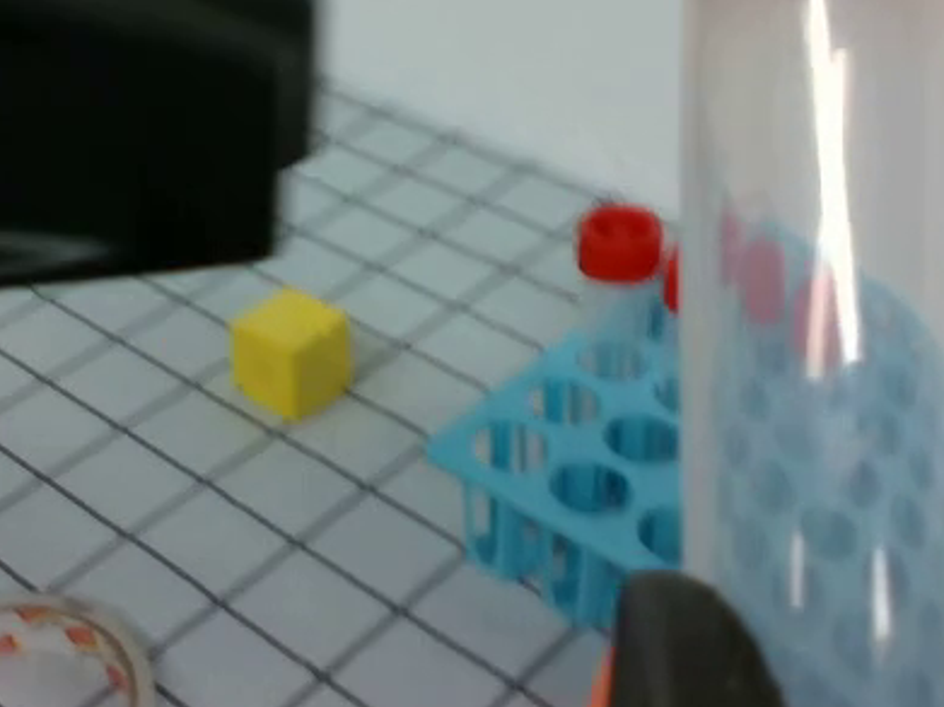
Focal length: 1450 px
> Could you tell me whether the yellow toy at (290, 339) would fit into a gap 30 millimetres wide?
no
